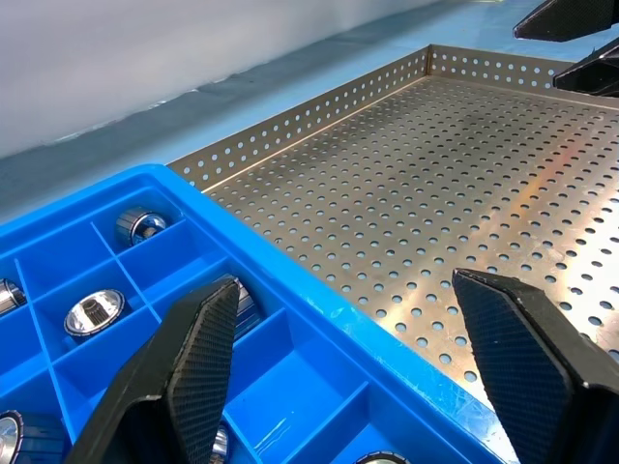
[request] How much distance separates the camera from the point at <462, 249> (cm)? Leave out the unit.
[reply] 28.4
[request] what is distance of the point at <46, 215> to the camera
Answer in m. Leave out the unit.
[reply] 0.268
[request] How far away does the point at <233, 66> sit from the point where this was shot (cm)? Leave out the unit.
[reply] 71.0
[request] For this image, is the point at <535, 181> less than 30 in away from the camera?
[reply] yes
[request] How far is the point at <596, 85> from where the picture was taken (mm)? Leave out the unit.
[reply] 192
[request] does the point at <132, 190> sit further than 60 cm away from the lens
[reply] no
